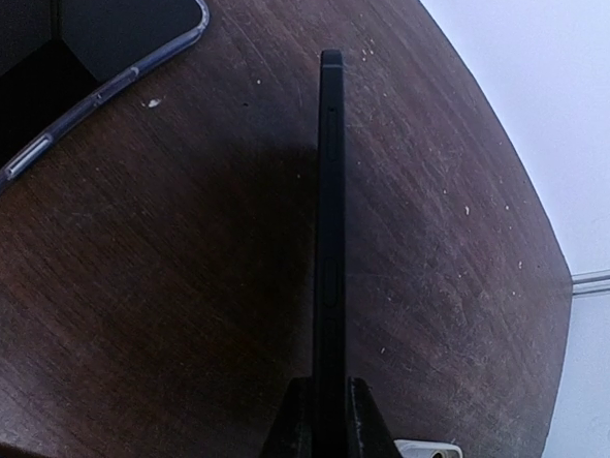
(1) How far left or right, up or down, and forward or back must the fingertips move to reach the screen-up phone at x=81, y=28?
Options: 0.095 meters left / 0.110 meters down / 0.053 meters forward | 0.095 meters right / 0.110 meters down / 0.053 meters forward | 0.095 meters left / 0.110 meters up / 0.053 meters forward | 0.095 meters right / 0.110 meters up / 0.053 meters forward
Solution: 0.095 meters left / 0.110 meters up / 0.053 meters forward
